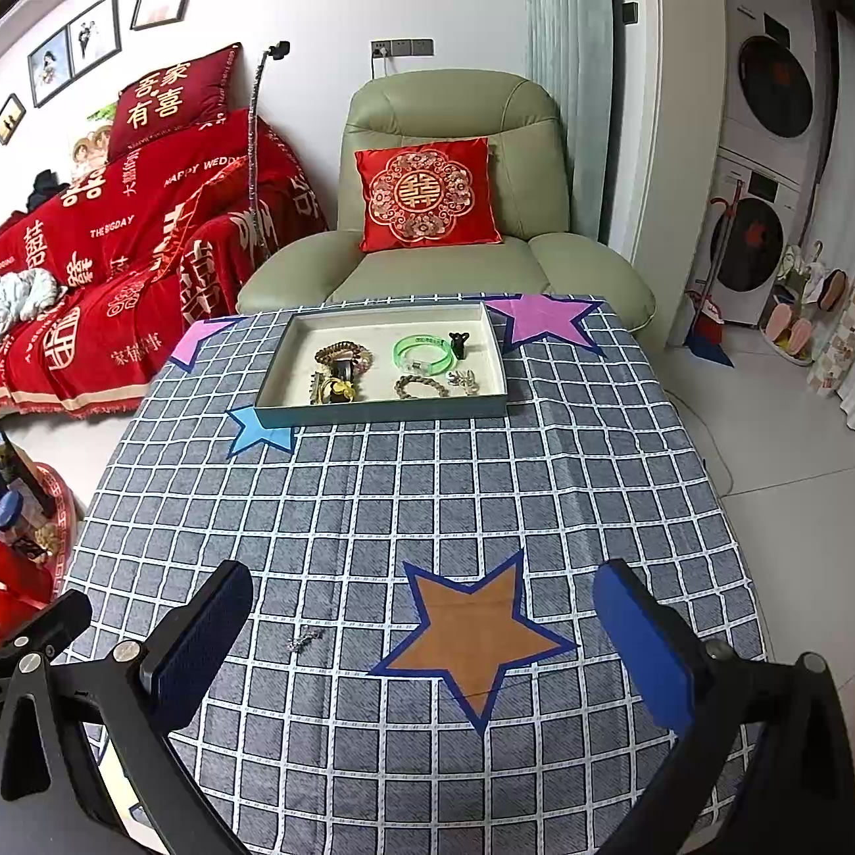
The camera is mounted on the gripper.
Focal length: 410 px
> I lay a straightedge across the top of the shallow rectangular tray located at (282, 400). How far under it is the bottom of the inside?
2.6 cm
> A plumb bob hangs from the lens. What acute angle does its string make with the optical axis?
43 deg
